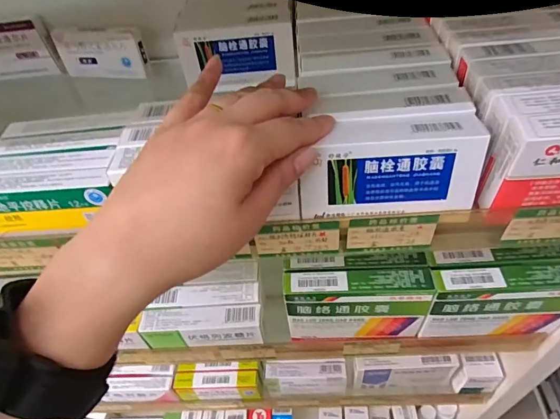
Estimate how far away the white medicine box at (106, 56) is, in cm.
45.4
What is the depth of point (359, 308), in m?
0.374
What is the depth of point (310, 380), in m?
0.538
